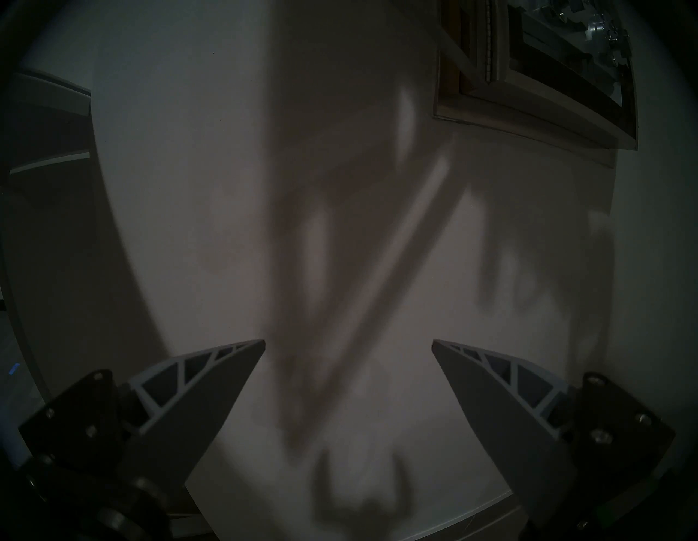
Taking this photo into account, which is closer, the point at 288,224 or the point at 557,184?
the point at 288,224

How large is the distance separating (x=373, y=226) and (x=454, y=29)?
18.7 cm

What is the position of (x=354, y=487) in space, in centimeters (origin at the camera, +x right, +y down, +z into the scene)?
(0.9, 30.8, 34.1)

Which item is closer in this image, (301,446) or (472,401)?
(472,401)

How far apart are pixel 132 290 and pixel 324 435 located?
9.86 inches

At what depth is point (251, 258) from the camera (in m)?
0.217

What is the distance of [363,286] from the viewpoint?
254 millimetres

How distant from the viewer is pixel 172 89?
0.164 m

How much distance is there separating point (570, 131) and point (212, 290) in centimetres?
43.8

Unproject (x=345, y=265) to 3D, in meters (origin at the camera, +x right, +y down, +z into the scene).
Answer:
(-0.002, -0.005, 0.243)

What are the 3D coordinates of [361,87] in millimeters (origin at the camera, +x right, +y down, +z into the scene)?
(11, -151, 204)

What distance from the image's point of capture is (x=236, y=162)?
0.194 meters

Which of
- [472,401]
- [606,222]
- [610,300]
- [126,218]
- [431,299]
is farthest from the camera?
[610,300]

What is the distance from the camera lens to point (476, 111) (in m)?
0.234

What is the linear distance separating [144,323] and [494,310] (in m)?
0.372

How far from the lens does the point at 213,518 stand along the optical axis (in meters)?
0.292

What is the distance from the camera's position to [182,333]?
8.57 inches

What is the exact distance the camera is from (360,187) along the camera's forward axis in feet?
0.745

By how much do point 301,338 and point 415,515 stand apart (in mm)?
461

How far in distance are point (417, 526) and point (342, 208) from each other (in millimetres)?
622

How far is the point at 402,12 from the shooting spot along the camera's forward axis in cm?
18.9

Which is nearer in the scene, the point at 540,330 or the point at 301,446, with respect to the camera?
the point at 301,446

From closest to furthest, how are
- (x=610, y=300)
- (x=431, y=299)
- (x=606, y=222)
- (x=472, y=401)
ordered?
1. (x=472, y=401)
2. (x=431, y=299)
3. (x=606, y=222)
4. (x=610, y=300)
